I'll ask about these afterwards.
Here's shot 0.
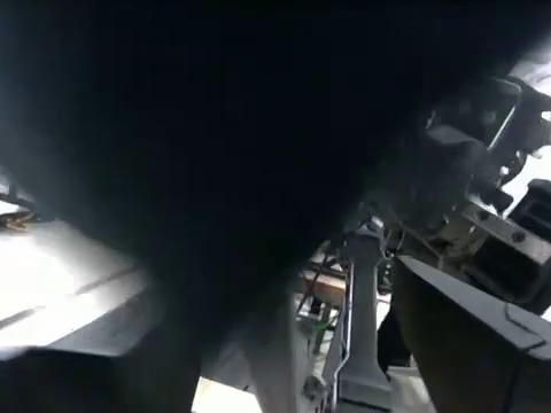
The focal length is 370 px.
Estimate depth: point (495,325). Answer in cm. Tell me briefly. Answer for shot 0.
Point (495,325) sits about 6.6 centimeters away.
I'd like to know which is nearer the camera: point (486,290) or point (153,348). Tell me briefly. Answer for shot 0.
I'd say point (153,348).
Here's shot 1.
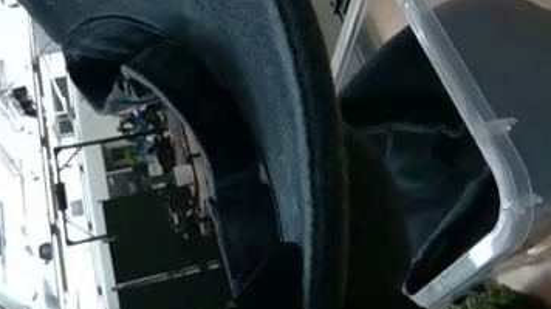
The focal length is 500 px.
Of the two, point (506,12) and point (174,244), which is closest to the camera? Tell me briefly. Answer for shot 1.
Should be point (506,12).
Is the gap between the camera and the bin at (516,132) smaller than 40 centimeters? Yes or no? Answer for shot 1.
yes
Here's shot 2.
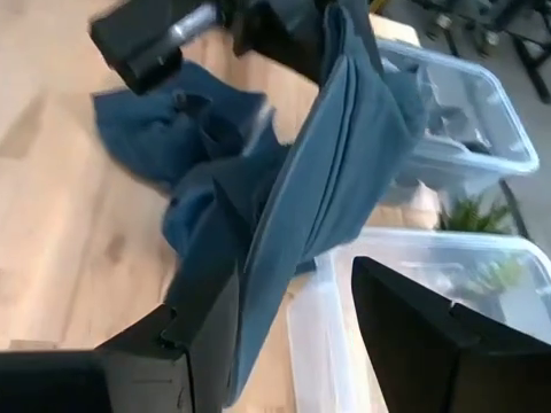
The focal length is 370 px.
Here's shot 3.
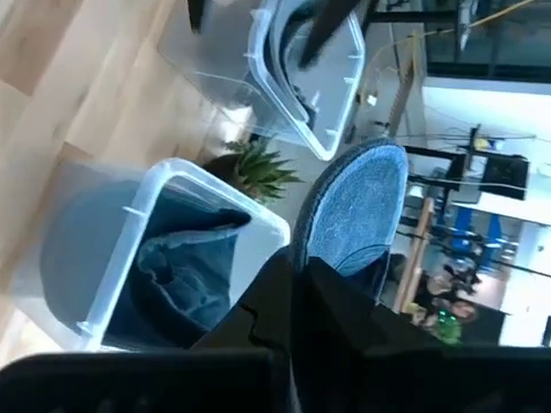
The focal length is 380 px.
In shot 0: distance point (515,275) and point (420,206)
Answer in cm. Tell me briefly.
~5.5 centimeters
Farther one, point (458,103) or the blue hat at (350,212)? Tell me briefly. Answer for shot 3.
Looks like point (458,103).
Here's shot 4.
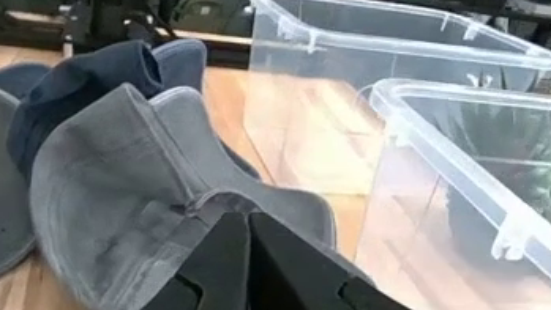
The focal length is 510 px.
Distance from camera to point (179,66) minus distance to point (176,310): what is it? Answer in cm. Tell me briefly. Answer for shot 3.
About 8.5 centimeters further away.
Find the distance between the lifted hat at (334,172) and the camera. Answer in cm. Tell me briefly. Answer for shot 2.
16.1 centimeters from the camera.
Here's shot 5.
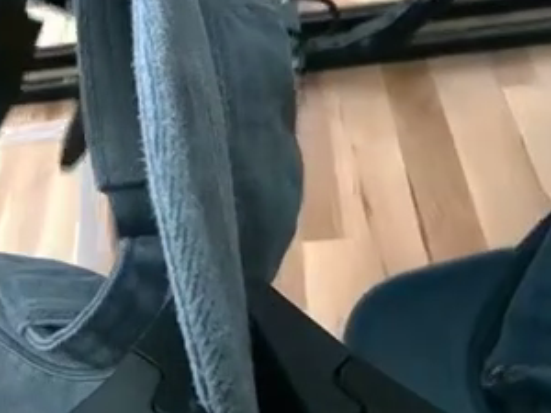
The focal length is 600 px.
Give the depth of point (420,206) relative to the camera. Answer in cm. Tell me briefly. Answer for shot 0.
I'd estimate 20.0 centimeters.
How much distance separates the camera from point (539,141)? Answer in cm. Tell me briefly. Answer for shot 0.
Estimated at 22.1 centimeters.
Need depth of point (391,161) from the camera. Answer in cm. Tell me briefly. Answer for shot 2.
I'd estimate 18.2 centimeters.
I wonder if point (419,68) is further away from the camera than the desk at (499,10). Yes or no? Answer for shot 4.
no
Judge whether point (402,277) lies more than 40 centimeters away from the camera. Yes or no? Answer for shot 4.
no
